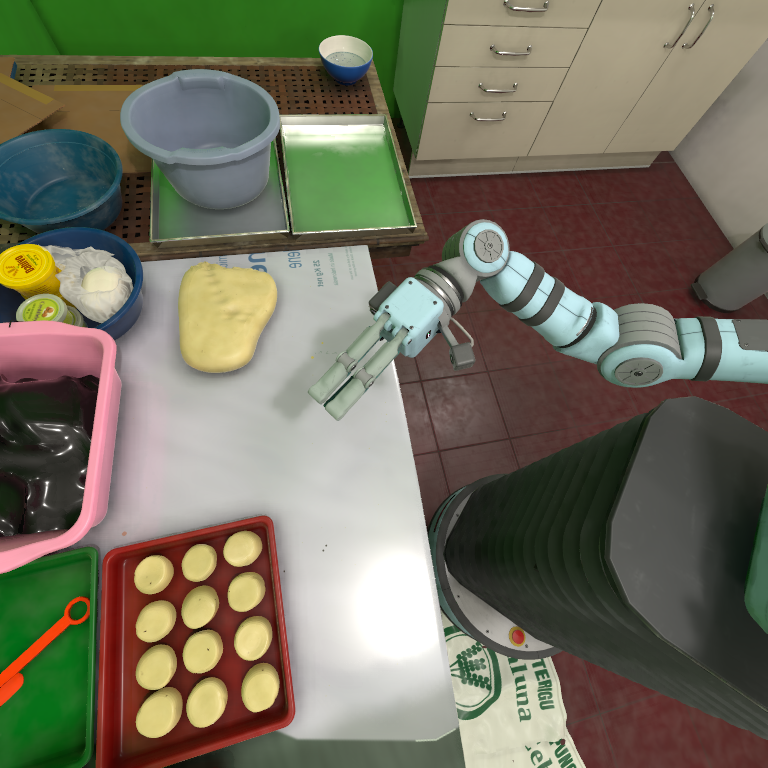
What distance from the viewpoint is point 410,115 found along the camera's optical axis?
1.904 meters

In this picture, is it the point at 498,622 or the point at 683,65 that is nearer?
the point at 498,622

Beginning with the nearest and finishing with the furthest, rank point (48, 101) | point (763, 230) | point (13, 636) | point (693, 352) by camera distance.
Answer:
point (693, 352) < point (13, 636) < point (48, 101) < point (763, 230)

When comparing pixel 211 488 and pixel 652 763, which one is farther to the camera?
pixel 652 763

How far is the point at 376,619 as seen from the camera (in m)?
0.610

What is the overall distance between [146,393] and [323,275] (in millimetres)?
420

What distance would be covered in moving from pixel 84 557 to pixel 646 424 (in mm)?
830

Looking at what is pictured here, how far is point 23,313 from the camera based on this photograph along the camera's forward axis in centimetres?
65.7

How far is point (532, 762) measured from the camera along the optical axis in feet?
3.802

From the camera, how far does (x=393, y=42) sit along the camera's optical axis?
6.296ft

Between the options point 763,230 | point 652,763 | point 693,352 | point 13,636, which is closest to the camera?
point 693,352

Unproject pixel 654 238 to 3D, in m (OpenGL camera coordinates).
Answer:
(1.461, 0.786, -2.106)

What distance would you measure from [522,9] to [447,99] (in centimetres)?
37.7

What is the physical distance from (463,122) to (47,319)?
5.979 feet

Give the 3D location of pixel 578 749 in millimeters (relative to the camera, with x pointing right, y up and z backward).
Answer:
(591, -1111, -1184)

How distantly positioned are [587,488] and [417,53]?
1.966 m

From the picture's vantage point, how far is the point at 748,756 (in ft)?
4.021

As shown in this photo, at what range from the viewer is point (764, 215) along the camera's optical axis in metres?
1.983

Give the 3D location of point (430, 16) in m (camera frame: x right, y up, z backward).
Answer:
(0.181, 1.434, -1.521)

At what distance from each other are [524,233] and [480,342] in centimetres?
72.6

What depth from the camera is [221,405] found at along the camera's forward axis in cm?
71.7

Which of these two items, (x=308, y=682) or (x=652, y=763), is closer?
(x=308, y=682)

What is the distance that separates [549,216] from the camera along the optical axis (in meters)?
2.083
